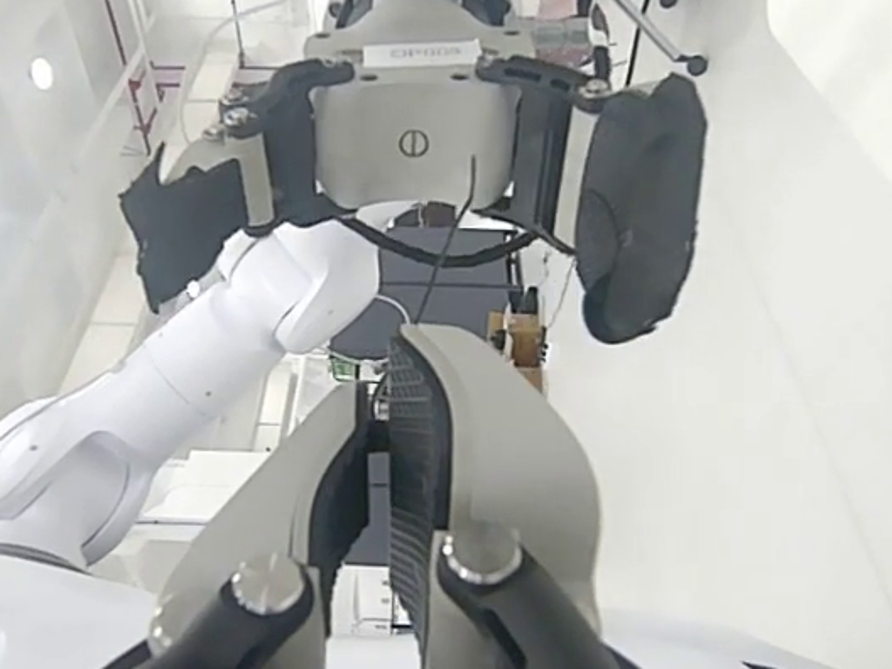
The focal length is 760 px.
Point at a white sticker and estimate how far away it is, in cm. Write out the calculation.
Pixel: (436, 54)
Edge pixels: (362, 58), (480, 53)
Size in the image = √((480 - 362)² + (58 - 53)²) = 118 px
Actual size ≈ 3.5 cm
Distance from the camera = focal length · actual size / size in the image = 760 · 3.5 / 118 = 22.5 cm
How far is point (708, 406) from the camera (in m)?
2.342
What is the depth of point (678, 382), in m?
2.625
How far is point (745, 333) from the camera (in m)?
2.099
